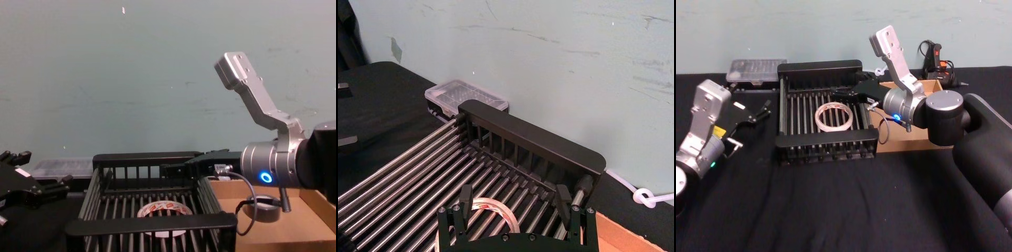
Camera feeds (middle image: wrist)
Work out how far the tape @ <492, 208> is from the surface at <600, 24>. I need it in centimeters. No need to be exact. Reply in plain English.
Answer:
The tape @ <492, 208> and the surface at <600, 24> sit about 25 centimeters from each other.
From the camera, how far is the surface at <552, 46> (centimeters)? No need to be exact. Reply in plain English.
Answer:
The estimated depth of the surface at <552, 46> from the camera is 28 centimeters.
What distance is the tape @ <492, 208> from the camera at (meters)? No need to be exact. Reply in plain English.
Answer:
In this image, the depth of the tape @ <492, 208> is roughly 0.26 meters.
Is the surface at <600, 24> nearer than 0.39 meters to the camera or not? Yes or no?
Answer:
Yes
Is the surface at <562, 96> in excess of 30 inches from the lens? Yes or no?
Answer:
No
